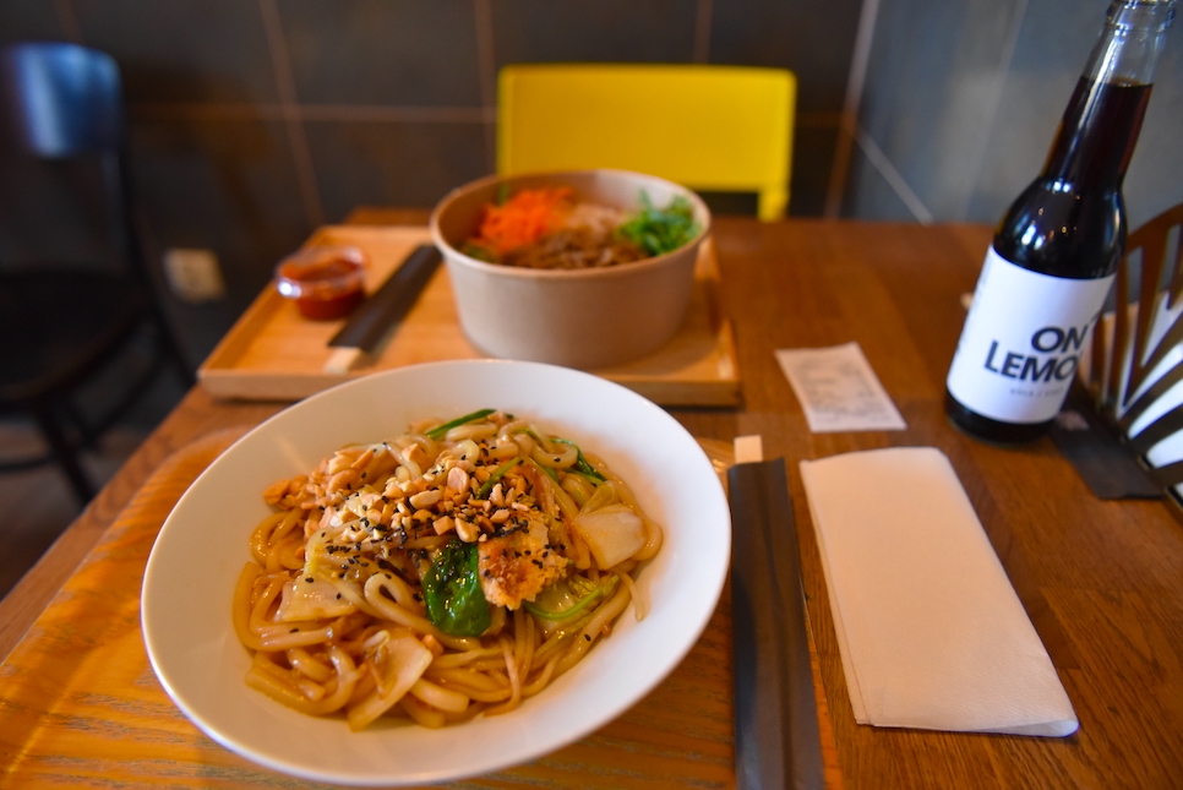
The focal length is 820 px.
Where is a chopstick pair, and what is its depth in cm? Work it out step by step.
Pixel: (382, 310)
Edges: (327, 372), (435, 248)
Span in pixels = √((435 - 327)² + (372 - 248)²) = 164 px
Physical span ≈ 10.8 cm
Depth = focal length × physical span / span in pixels = 820 × 10.8 / 164 = 54.0 cm
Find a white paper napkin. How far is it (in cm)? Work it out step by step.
Pixel: (926, 601)
Edges: (840, 457), (1004, 731)
Span in pixels = √((1004 - 840)² + (731 - 457)²) = 319 px
Physical span ≈ 13.5 cm
Depth = focal length × physical span / span in pixels = 820 × 13.5 / 319 = 34.7 cm
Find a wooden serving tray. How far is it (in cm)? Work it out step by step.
Pixel: (440, 336)
Edges: (230, 332), (734, 343)
Span in pixels = √((734 - 230)² + (343 - 332)²) = 504 px
Physical span ≈ 31.9 cm
Depth = focal length × physical span / span in pixels = 820 × 31.9 / 504 = 51.9 cm
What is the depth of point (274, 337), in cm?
53.3
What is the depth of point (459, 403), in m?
0.41
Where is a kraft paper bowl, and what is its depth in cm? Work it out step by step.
Pixel: (568, 294)
Edges: (448, 272), (691, 287)
Span in pixels = √((691 - 448)² + (287 - 272)²) = 243 px
Physical span ≈ 14.1 cm
Depth = focal length × physical span / span in pixels = 820 × 14.1 / 243 = 47.6 cm
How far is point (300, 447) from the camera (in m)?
0.38
